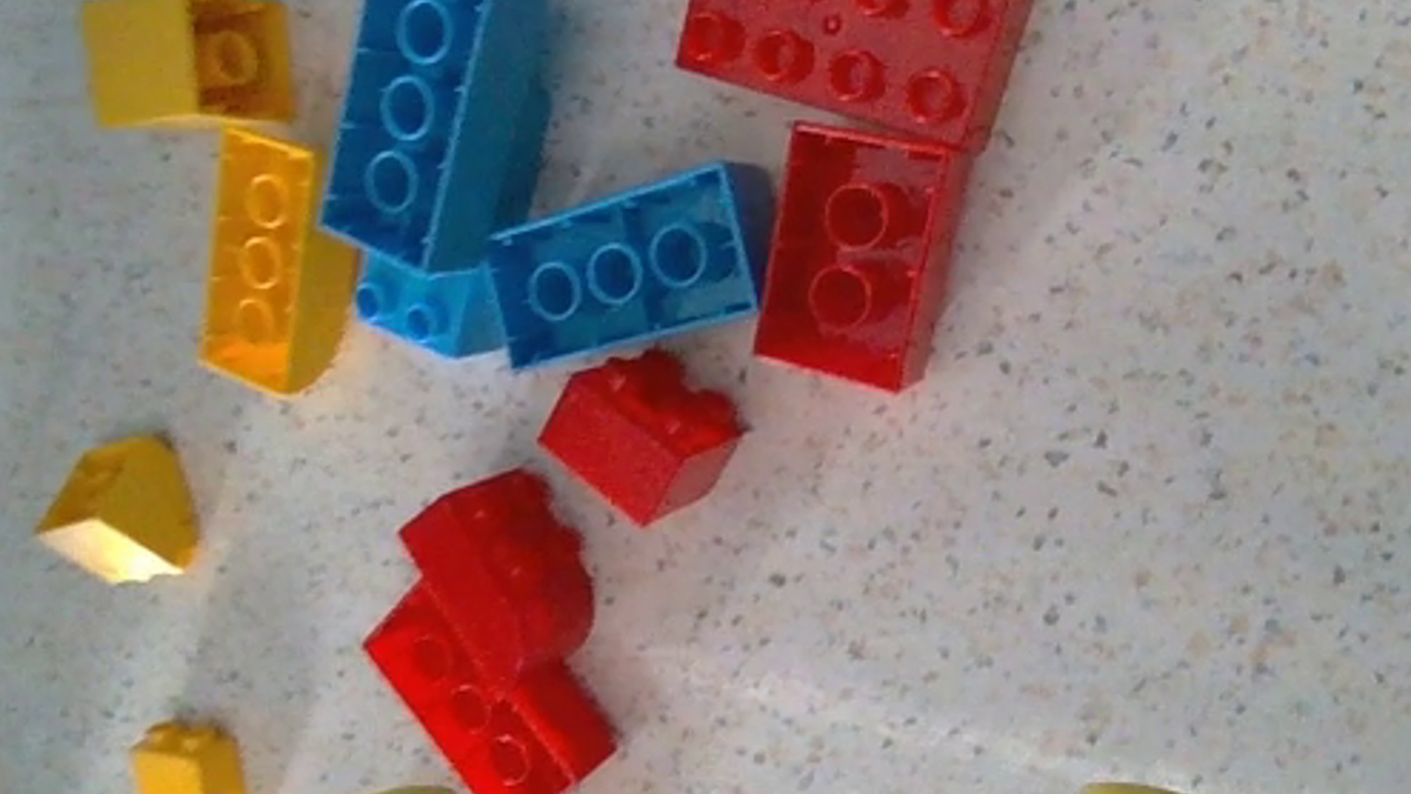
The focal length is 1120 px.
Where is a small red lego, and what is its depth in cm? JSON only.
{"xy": [646, 441], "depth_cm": 23.3}
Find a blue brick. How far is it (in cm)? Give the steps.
Location: (661, 258)
Opposite edges: (620, 195), (656, 339)
Span in the image = √((656 - 620)² + (339 - 195)²) = 148 px
Physical span ≈ 3.2 cm
Distance = focal length · physical span / span in the image = 1120 · 3.2 / 148 = 24.2 cm
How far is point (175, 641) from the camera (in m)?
0.358
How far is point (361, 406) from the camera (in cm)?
30.7
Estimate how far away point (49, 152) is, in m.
0.342
